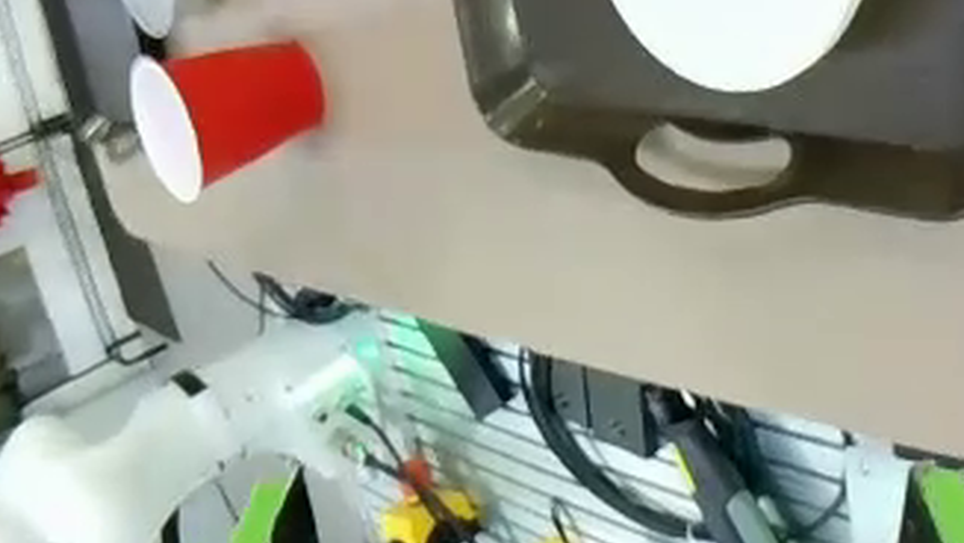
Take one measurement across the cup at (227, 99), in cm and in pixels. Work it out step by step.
Real size ≈ 7.9 cm
Opposite edges: (222, 51), (235, 168)
Size in the image = √((235 - 222)² + (168 - 51)²) = 118 px
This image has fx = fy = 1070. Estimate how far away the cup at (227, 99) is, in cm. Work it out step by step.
Distance = focal length · real size / size in the image = 1070 · 7.9 / 118 = 71.6 cm
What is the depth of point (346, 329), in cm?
113.7
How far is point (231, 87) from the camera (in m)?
0.666
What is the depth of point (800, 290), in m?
0.469
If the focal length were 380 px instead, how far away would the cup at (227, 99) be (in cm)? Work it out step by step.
Distance = focal length · real size / size in the image = 380 · 7.9 / 118 = 25.4 cm
